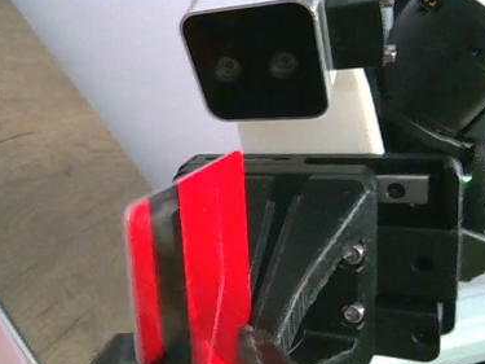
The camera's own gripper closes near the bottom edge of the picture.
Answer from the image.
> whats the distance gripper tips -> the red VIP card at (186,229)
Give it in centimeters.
approximately 2.6 centimeters
